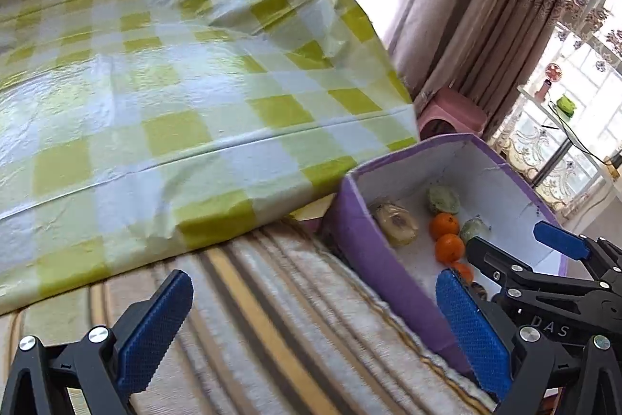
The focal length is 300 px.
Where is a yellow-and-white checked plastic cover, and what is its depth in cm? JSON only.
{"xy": [146, 112], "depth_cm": 24.8}
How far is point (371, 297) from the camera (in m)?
0.208
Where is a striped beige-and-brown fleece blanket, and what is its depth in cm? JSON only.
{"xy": [294, 342], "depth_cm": 14.4}
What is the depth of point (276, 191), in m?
0.232
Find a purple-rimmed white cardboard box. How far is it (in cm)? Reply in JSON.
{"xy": [390, 279], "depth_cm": 21.8}
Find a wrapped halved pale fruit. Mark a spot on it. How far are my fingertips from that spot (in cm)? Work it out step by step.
Where the fingertips would meet: pixel (314, 267), depth ≈ 13.1 cm
Wrapped halved pale fruit: pixel (397, 224), depth ≈ 35.3 cm
Ahead = object depth - fingertip depth = 35.3 - 13.1 = 22.2 cm
Right of the fingertips ≈ 10.2 cm
Down from the fingertips ≈ 0.8 cm
Straight-line distance = √(ahead² + right² + down²) = √(22.2² + 10.2² + 0.8²) = 24.4 cm
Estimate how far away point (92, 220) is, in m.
0.163
